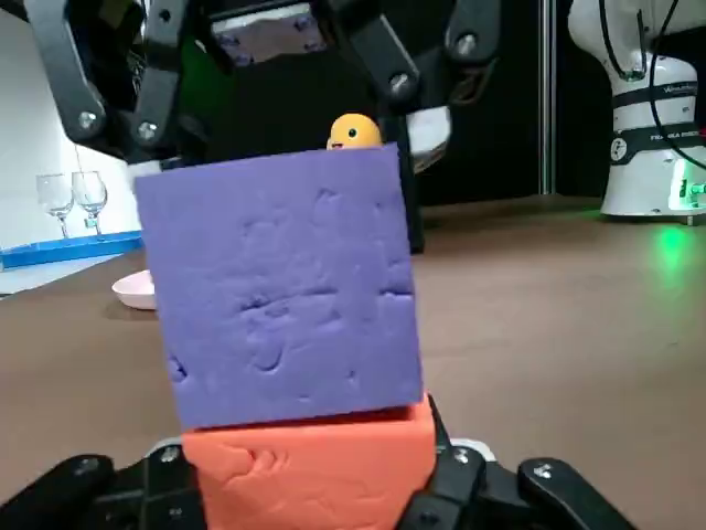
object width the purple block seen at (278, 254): 55 millimetres
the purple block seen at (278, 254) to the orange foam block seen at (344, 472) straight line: 52 millimetres
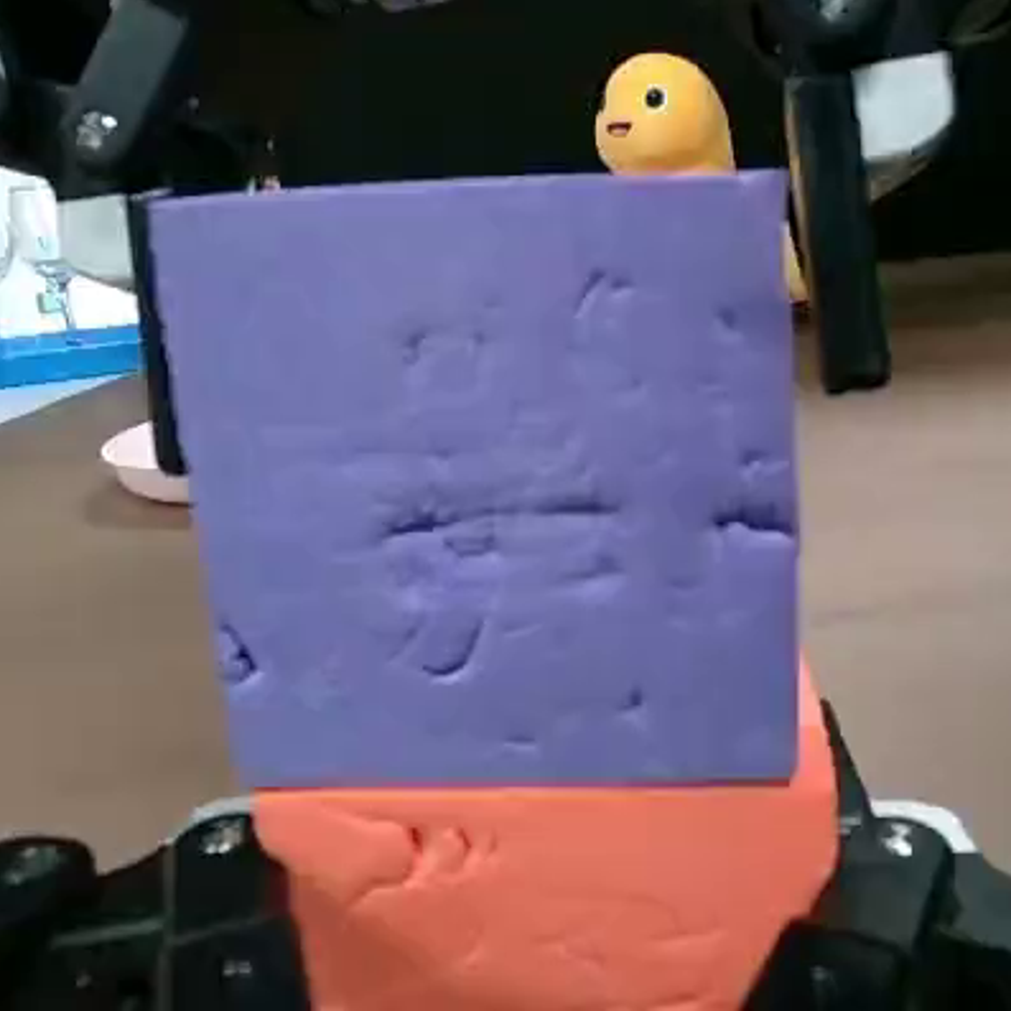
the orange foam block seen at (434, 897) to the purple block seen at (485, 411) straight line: 52 millimetres
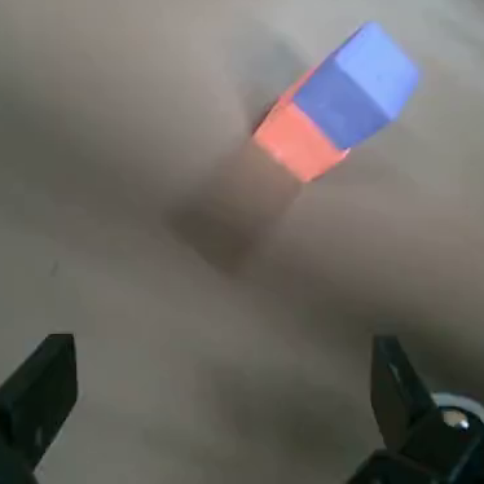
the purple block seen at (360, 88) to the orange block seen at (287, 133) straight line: 89 millimetres
